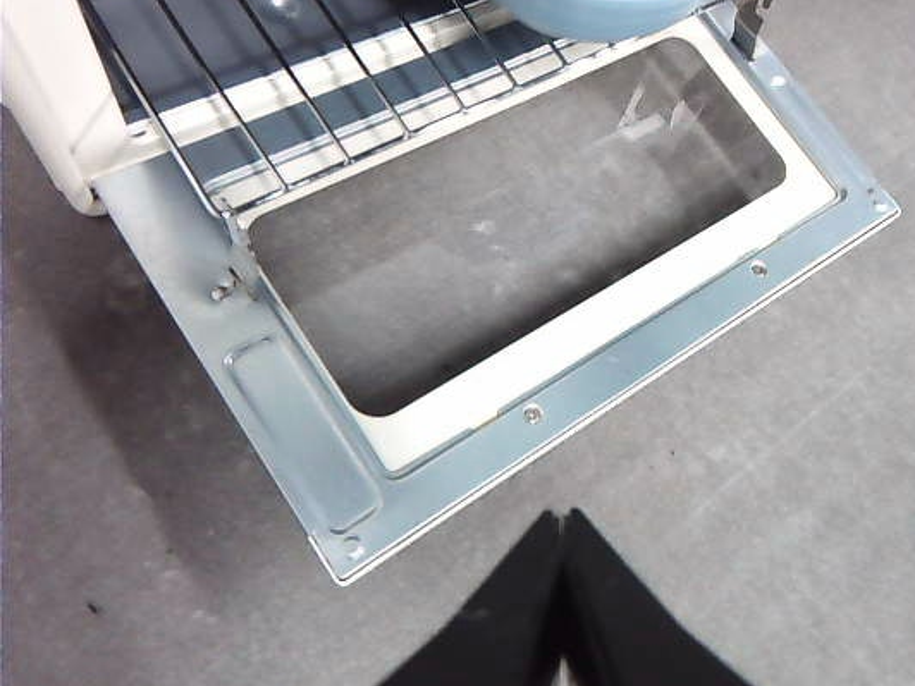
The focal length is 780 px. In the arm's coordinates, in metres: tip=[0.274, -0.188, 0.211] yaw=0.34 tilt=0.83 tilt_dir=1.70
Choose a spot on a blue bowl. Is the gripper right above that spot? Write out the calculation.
Blue bowl: at (563, 6)
Spot straight below the gripper: (455, 642)
Offset right in the picture ≈ 0.013 m
Offset up in the picture ≈ 0.184 m
Picture right, in the arm's axes = (cos(yaw), sin(yaw)) = (cos(0.34), sin(0.34)) = (0.943, 0.333)
Picture up, in the arm's axes = (-sin(yaw), cos(yaw)) = (-0.333, 0.943)
Move = offset right × picture right + offset up × picture up = 0.013 × (0.943, 0.333) + 0.184 × (-0.333, 0.943) = (-0.049, 0.178) m
Target = tip + move = (0.274, -0.188) + (-0.049, 0.178) = (0.225, -0.010) m
Distance to move = √((-0.049)² + 0.178²) = 0.185 m
Lined up (within 0.02 m)? 0.185 ≥ 0.02, so no
